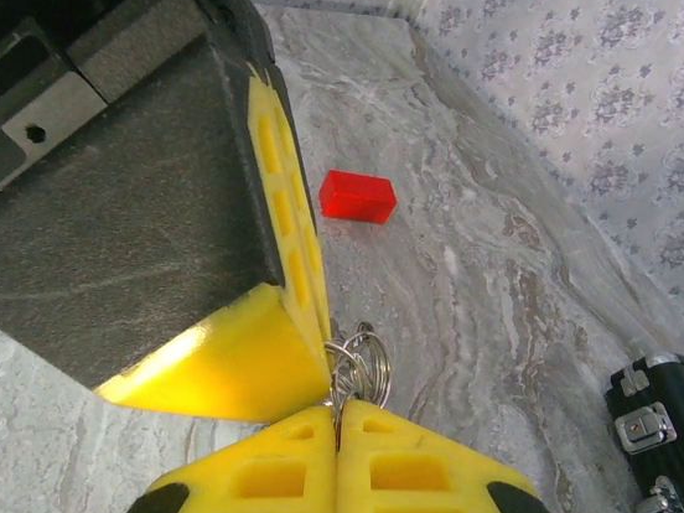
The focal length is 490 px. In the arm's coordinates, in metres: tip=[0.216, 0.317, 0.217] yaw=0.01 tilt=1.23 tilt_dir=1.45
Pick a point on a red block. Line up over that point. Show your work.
Red block: pixel (350, 196)
Spot straight below the gripper: below the image
Error right in the image ≈ 0.074 m
Error up in the image ≈ 0.272 m
Image right, in the arm's axes = (cos(yaw), sin(yaw)) = (cos(0.01), sin(0.01)) = (1.000, 0.010)
Image up, in the arm's axes = (-sin(yaw), cos(yaw)) = (-0.010, 1.000)
Move = error right · image right + error up · image up = 0.074 · (1.000, 0.010) + 0.272 · (-0.010, 1.000) = (0.071, 0.273) m
Target = tip + move = (0.216, 0.317) + (0.071, 0.273) = (0.287, 0.590) m
Distance to move = √(0.071² + 0.273²) = 0.282 m
Lined up before moving (within 0.02 m)? 0.282 ≥ 0.02, so no
